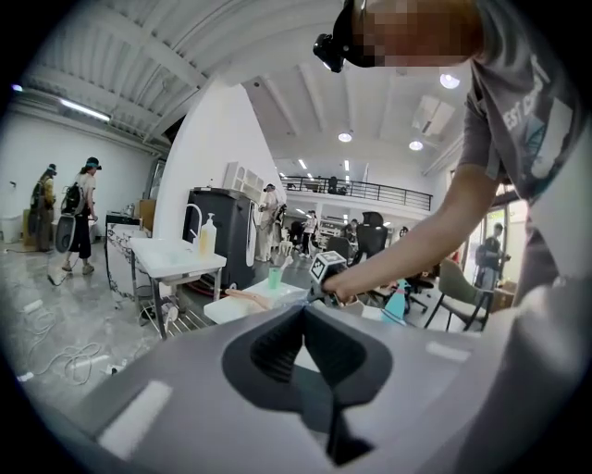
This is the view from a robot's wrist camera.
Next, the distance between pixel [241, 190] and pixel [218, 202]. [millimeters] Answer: 1733 millimeters.
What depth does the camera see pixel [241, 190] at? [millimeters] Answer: 2738 millimeters.
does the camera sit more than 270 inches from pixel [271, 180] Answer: Nope.
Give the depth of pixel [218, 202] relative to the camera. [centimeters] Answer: 119.8 centimeters.
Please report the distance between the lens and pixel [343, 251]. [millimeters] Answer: 2150 millimeters.
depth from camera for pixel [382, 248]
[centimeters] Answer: 152.4 centimeters.
